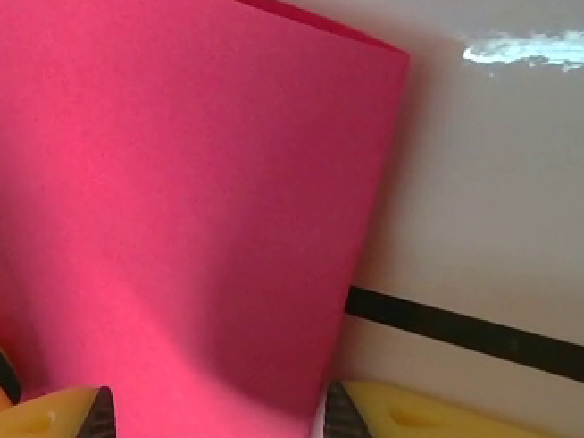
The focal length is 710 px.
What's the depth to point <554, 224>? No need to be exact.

74 millimetres

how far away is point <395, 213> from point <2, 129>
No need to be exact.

85 millimetres

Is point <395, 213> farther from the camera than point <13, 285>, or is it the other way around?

Point <13, 285>

